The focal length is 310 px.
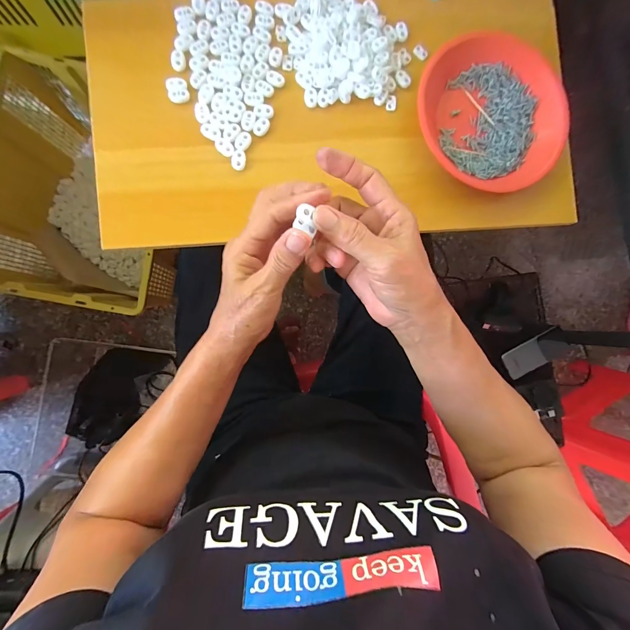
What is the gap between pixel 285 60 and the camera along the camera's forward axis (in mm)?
370

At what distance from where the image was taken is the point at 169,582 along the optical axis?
6.47 inches

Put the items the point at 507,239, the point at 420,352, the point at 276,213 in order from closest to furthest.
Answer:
the point at 276,213 < the point at 420,352 < the point at 507,239

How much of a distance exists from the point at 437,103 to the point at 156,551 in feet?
1.73

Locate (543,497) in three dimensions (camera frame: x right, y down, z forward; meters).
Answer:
(0.194, 0.155, 0.263)

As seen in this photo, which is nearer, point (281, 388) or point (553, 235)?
point (281, 388)

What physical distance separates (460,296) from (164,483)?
57.7cm

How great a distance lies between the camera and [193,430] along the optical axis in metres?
0.29

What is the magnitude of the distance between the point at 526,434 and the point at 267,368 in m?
0.35

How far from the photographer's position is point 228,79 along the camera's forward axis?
358 mm

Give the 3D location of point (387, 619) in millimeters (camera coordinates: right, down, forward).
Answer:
(36, 153, 155)

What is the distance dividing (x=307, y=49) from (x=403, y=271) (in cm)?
32.9

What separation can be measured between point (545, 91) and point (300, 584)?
1.900ft

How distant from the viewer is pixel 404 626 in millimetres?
153

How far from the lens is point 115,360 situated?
2.759 ft

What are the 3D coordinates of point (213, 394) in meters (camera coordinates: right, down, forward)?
(-0.094, 0.074, 0.287)

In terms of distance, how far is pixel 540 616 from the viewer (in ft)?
0.52

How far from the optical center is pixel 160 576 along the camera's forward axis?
17.0 cm

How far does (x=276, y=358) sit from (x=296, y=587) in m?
0.35

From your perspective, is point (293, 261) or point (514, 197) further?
point (514, 197)

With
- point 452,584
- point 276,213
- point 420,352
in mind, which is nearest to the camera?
point 452,584

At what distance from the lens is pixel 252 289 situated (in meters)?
0.24

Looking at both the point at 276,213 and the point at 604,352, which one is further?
the point at 604,352
